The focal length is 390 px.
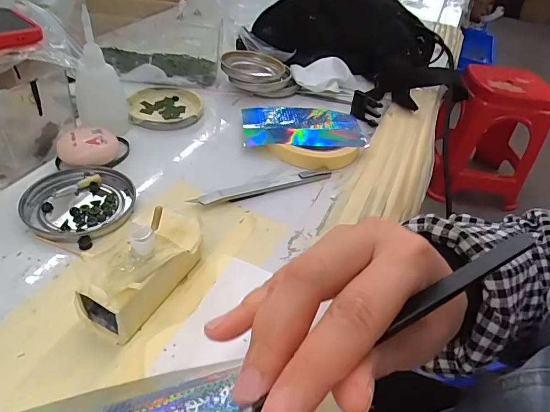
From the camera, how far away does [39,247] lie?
0.885 ft

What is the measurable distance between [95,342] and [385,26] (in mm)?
543

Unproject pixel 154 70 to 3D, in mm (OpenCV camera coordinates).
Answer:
(-143, -161, 465)

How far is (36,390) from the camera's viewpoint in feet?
0.662

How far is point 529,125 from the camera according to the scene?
152.7 centimetres

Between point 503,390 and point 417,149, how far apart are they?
0.249 metres

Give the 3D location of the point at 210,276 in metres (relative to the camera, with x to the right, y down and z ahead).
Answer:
(-0.044, 0.048, 0.268)

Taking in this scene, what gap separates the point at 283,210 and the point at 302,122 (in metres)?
0.132

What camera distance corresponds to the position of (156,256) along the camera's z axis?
0.234 m

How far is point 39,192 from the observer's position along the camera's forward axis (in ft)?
1.012

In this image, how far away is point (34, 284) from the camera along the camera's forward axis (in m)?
0.248

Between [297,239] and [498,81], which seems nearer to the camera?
[297,239]

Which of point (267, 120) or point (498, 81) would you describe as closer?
point (267, 120)

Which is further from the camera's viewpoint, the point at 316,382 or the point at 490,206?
the point at 490,206

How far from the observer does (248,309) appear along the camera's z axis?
0.172 meters

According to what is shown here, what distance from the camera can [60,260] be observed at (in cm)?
26.4

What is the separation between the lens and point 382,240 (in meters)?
0.163

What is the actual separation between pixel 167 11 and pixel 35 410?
0.465m

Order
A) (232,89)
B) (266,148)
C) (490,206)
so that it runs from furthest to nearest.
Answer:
(490,206) → (232,89) → (266,148)

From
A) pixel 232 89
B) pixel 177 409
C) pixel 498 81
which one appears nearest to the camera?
pixel 177 409

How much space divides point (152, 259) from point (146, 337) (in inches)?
1.78

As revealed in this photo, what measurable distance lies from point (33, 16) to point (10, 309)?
0.298 metres

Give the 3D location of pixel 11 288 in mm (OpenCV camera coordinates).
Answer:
(-164, 52, 244)
